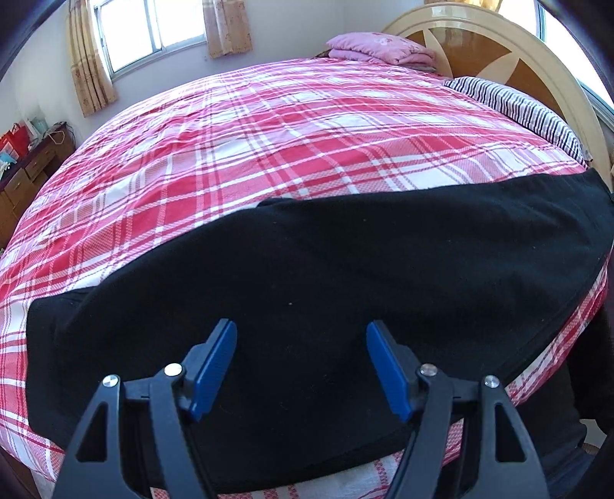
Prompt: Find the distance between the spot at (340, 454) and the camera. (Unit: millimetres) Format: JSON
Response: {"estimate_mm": 81}

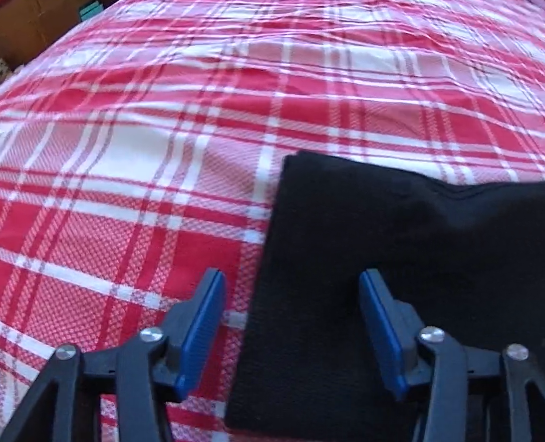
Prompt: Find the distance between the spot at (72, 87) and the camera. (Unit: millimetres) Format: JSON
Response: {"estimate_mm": 220}

